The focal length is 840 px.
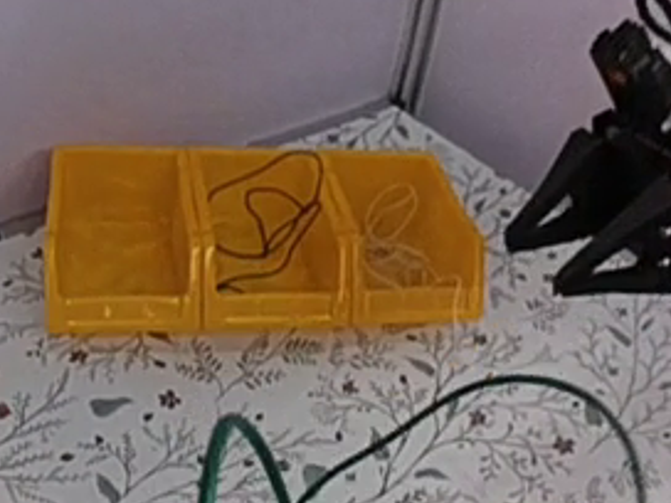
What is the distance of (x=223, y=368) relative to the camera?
0.657 meters

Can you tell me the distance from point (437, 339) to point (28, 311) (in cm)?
34.6

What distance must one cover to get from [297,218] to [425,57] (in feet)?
1.208

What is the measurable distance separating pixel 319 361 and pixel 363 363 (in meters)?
0.037

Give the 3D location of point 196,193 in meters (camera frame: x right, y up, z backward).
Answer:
(-0.116, 0.048, -0.692)

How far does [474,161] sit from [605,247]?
0.564 m

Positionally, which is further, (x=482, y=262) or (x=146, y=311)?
(x=482, y=262)

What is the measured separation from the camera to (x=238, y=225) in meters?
0.789

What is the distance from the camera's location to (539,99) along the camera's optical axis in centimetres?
94.0

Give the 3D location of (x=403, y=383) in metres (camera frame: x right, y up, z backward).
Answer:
(0.056, -0.108, -0.683)

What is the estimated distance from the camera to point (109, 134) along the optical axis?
0.783 m

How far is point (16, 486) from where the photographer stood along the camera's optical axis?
532 mm

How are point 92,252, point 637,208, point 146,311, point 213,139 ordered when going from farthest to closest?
point 213,139 → point 92,252 → point 146,311 → point 637,208

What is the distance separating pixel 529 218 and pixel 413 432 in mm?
247

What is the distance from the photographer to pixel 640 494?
630 millimetres

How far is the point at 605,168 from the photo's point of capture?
0.462 meters

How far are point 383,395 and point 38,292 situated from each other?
297mm

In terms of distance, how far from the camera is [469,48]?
98.9 cm

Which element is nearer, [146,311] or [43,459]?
[43,459]

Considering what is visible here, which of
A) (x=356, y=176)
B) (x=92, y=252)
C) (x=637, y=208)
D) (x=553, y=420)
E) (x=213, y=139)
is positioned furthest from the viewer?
(x=213, y=139)

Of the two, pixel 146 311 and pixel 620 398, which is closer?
pixel 146 311

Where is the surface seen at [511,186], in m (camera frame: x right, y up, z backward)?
(0.200, 0.070, -0.940)

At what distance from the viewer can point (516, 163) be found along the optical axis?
0.995 meters
